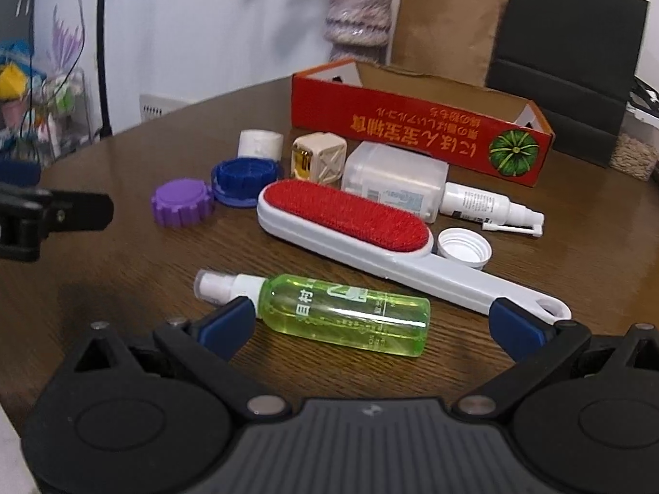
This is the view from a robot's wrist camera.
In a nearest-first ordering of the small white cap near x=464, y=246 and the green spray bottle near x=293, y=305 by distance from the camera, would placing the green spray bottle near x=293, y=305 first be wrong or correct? Correct.
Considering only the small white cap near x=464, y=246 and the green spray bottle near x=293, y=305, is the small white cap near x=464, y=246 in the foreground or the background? The background.
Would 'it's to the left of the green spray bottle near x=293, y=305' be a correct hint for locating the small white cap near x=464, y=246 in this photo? No.
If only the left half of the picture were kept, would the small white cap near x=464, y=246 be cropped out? Yes.
